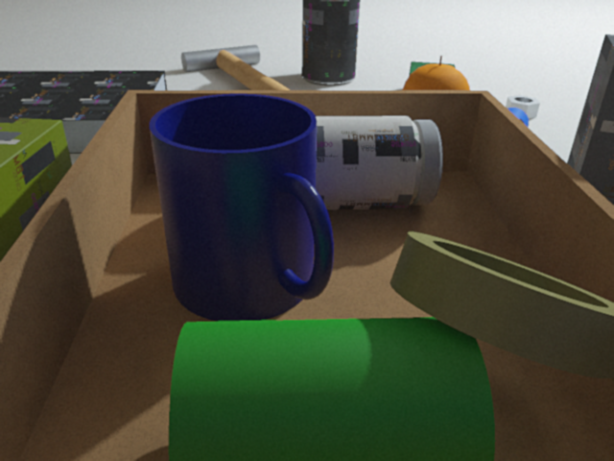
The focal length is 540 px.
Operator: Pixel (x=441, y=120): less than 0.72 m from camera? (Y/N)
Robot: Y
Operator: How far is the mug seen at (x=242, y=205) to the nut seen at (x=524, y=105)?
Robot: Just about 0.456 m.
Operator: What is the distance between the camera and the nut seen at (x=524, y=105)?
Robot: Looks like 0.609 m.
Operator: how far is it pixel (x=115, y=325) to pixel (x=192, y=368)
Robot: They're about 0.138 m apart.
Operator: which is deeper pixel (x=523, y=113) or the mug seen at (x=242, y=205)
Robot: Pixel (x=523, y=113) is deeper.
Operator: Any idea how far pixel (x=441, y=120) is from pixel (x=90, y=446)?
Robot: Approximately 0.360 m.
